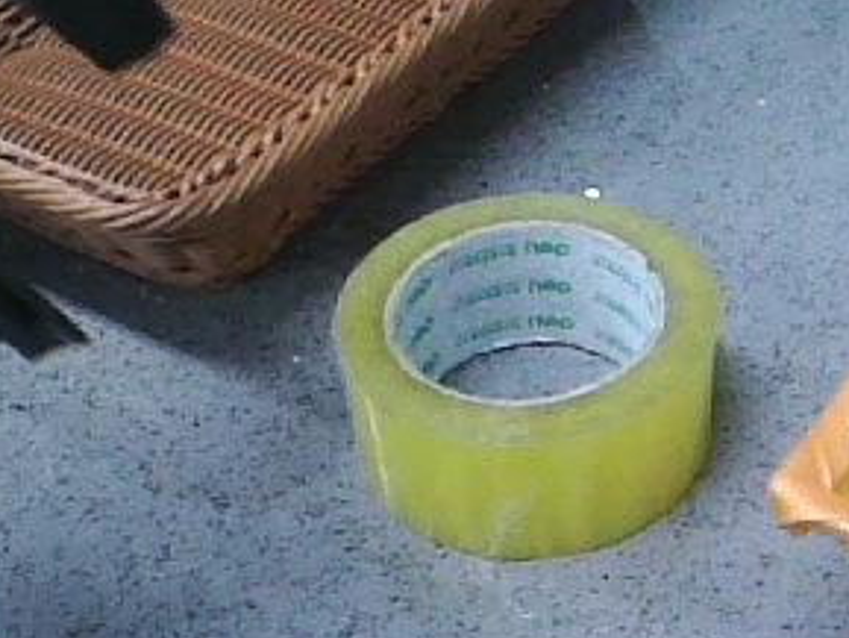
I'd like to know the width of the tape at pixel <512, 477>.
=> 10.3 cm
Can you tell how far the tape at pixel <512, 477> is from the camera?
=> 39.3 cm
